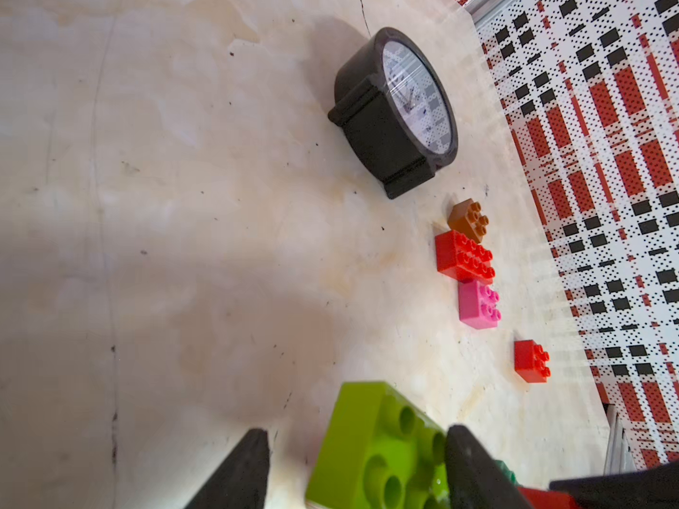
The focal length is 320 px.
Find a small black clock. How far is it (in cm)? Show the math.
Pixel: (392, 115)
Edge pixels: (353, 55), (437, 169)
Span in pixels = √((437 - 353)² + (169 - 55)²) = 142 px
True span ≈ 9.6 cm
Depth = focal length × true span / span in pixels = 320 × 9.6 / 142 = 21.6 cm
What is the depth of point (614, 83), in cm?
52.2
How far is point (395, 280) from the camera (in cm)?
23.4
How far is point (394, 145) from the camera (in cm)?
22.4
